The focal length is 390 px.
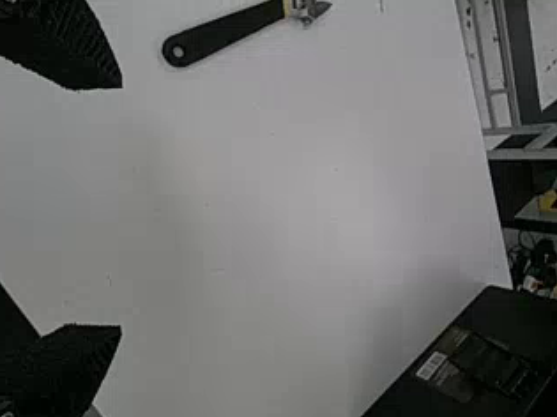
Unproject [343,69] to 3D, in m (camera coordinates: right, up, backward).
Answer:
(0.071, 0.152, -0.420)

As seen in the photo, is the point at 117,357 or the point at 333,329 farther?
the point at 333,329

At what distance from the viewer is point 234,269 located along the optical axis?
1.211ft

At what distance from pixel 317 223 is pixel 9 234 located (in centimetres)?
28.1

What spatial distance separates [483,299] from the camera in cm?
59.5

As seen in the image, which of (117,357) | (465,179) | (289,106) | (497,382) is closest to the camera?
(117,357)

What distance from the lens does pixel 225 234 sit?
36.1 centimetres

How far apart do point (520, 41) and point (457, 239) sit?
1973mm

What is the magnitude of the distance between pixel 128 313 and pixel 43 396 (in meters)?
0.21

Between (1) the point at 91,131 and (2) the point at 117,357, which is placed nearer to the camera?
(1) the point at 91,131

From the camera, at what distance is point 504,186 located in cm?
206.0

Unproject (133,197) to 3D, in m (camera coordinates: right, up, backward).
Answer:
(-0.119, 0.009, -0.311)

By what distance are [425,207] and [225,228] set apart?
295 mm

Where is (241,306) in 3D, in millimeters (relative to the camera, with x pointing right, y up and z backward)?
(-37, -97, -377)

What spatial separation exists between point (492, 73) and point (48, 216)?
6.974ft

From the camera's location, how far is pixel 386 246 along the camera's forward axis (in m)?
0.49

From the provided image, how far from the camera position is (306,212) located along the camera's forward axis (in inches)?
16.19

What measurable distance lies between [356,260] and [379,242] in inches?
1.65

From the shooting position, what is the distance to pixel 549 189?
2.29m

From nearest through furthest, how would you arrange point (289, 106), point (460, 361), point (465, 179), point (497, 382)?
1. point (289, 106)
2. point (497, 382)
3. point (460, 361)
4. point (465, 179)

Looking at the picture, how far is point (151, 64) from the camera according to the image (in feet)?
1.01

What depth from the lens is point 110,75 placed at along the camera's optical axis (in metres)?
0.15

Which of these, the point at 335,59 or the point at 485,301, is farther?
the point at 485,301
